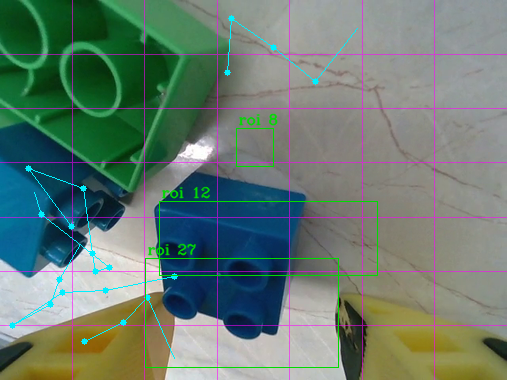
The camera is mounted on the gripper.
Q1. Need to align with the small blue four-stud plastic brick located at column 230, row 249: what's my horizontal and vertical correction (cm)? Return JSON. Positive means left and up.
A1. {"left_cm": 0.6, "up_cm": 3.1}

